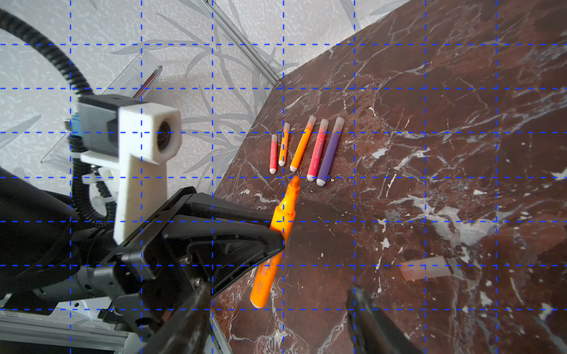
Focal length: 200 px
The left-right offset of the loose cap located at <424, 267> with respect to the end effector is 13.4 cm to the right.
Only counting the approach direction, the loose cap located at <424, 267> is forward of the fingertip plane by 6.2 cm.
